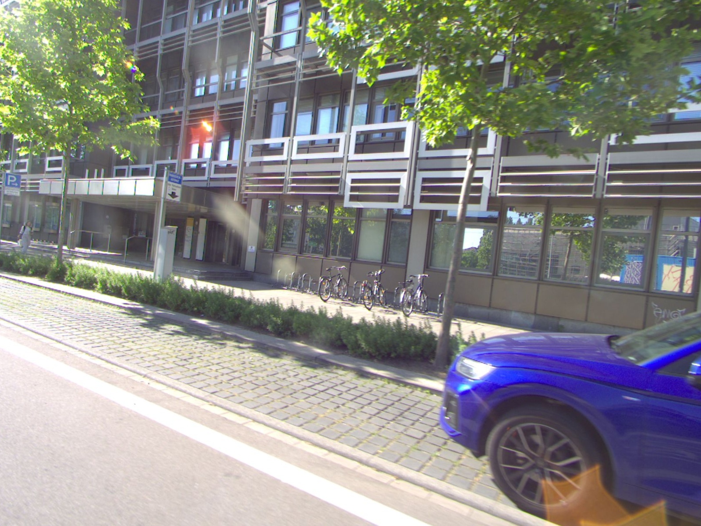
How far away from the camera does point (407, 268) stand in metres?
14.4

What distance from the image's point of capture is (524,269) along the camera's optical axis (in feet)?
41.6

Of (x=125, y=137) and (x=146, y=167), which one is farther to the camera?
(x=146, y=167)

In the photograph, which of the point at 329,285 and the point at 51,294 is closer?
the point at 51,294

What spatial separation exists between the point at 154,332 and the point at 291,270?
32.5ft

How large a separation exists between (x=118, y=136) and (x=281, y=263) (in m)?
7.15

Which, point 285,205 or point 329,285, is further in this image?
point 285,205

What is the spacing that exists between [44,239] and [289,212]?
2097cm

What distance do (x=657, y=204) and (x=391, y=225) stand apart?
739 centimetres

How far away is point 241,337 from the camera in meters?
7.12

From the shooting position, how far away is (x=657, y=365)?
285cm

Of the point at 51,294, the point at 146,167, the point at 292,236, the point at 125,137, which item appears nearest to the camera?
the point at 51,294

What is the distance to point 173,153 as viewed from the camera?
25740 millimetres

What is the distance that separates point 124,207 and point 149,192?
328 inches

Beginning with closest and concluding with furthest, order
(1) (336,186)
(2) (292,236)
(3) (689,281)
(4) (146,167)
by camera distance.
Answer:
(3) (689,281) → (1) (336,186) → (2) (292,236) → (4) (146,167)

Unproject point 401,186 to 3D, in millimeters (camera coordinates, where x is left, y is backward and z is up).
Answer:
(-1567, -13537, 2287)

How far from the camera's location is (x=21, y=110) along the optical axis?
1054cm

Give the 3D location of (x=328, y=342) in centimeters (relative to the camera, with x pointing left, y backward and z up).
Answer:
(38, -729, -131)

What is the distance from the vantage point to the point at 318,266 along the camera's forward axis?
16351 millimetres

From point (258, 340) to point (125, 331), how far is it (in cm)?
222

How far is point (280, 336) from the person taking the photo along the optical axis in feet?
25.2

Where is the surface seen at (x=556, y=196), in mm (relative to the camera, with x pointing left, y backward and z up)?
(-5191, -11176, 1618)

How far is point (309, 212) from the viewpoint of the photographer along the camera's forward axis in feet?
55.8
